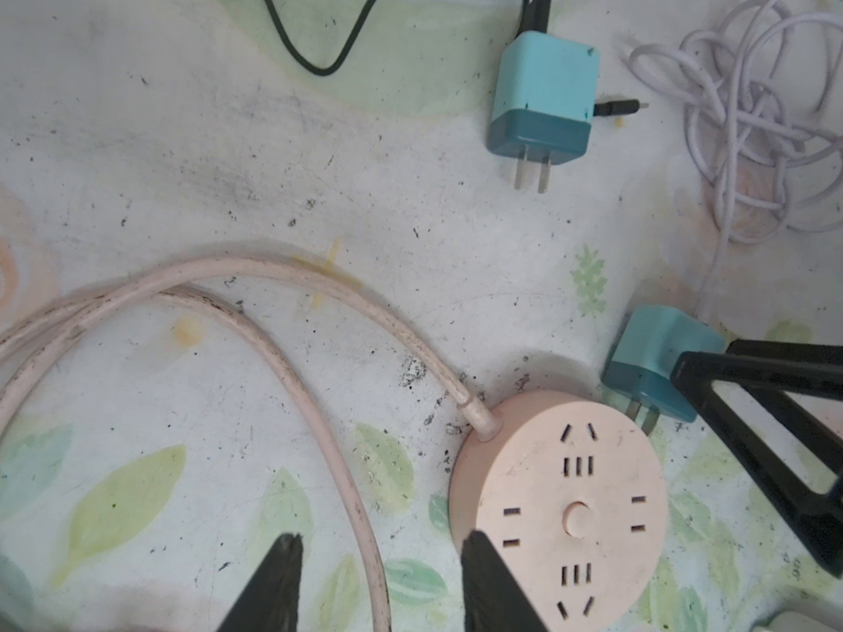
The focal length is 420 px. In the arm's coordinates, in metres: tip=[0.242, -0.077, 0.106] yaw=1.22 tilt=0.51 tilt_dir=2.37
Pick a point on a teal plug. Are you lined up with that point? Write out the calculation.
Teal plug: pixel (660, 334)
Where the gripper would land: (337, 441)
Gap right in the image ≈ 0.156 m
Gap up in the image ≈ 0.043 m
Image right, in the arm's axes = (cos(yaw), sin(yaw)) = (cos(1.22), sin(1.22)) = (0.344, 0.939)
Image up, in the arm's axes = (-sin(yaw), cos(yaw)) = (-0.939, 0.344)
Move = gap right × image right + gap up × image up = 0.156 × (0.344, 0.939) + 0.043 × (-0.939, 0.344) = (0.013, 0.161) m
Goal = tip + move = (0.242, -0.077) + (0.013, 0.161) = (0.255, 0.084) m
Length of the move = √(0.013² + 0.161²) = 0.162 m
Lined up (within 0.02 m)? 0.162 ≥ 0.02, so no
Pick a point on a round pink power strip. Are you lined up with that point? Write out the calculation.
Round pink power strip: pixel (559, 488)
Where the gripper would land: (337, 441)
Gap right in the image ≈ 0.096 m
Gap up in the image ≈ -0.020 m
Image right, in the arm's axes = (cos(yaw), sin(yaw)) = (cos(1.22), sin(1.22)) = (0.344, 0.939)
Image up, in the arm's axes = (-sin(yaw), cos(yaw)) = (-0.939, 0.344)
Move = gap right × image right + gap up × image up = 0.096 × (0.344, 0.939) + (-0.020) × (-0.939, 0.344) = (0.052, 0.083) m
Goal = tip + move = (0.242, -0.077) + (0.052, 0.083) = (0.294, 0.006) m
Length of the move = √(0.052² + 0.083²) = 0.098 m
Lined up (within 0.02 m)? 0.098 ≥ 0.02, so no
